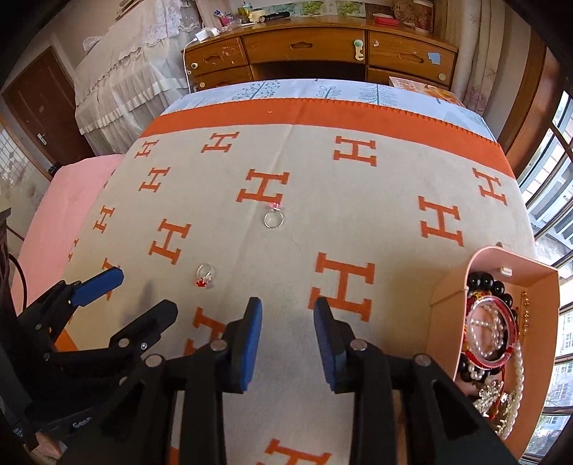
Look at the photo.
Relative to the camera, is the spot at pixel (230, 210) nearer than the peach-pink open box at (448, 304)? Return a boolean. False
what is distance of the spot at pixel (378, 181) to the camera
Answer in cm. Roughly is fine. 19 centimeters
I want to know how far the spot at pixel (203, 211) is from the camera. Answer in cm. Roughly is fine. 21 centimeters
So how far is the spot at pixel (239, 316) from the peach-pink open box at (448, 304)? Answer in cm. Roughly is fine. 15 centimeters
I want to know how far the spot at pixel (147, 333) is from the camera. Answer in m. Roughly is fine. 0.10 meters
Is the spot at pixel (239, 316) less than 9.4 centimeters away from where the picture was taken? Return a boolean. False
